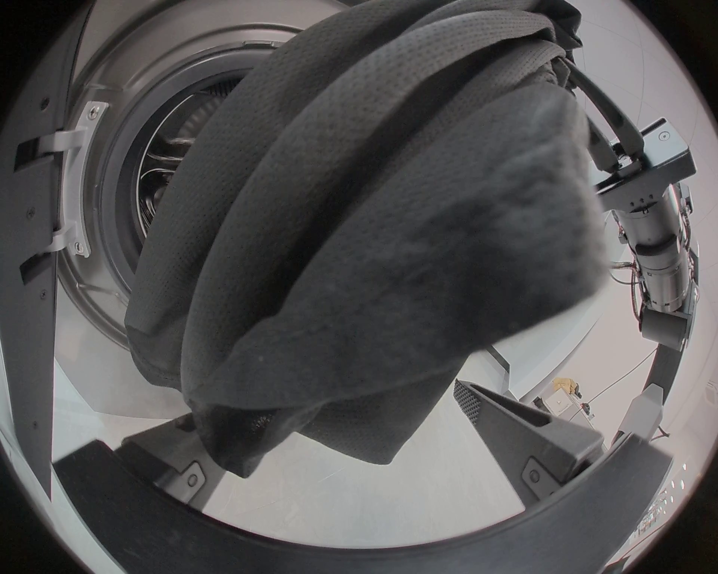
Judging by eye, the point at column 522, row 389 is 45.4 inches from the camera.
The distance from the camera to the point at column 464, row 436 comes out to 27.9 inches.
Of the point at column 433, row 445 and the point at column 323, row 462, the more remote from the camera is the point at column 433, row 445.
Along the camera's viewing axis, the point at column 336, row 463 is 15.7 inches out.
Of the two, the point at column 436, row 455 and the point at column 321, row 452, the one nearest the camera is the point at column 321, row 452.
